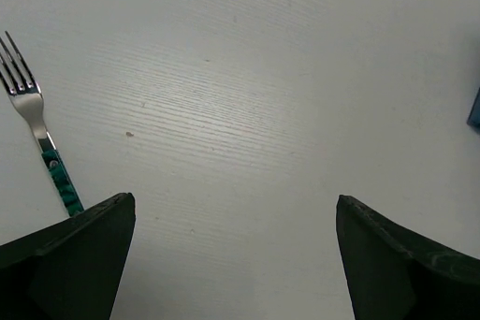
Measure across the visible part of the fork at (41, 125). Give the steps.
Physical size: about 13.9 cm
Edges: (5, 57), (82, 203)
Apparent size = sqrt((82 - 5)^2 + (203 - 57)^2) = 165 px
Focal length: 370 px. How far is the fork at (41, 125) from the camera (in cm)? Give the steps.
Depth = focal length * physical size / apparent size = 370 * 13.9 / 165 = 31.2 cm
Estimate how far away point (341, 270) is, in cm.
38.4
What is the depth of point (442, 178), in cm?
42.6
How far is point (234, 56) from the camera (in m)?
0.363
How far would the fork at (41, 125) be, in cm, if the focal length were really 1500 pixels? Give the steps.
Depth = focal length * physical size / apparent size = 1500 * 13.9 / 165 = 126.4 cm
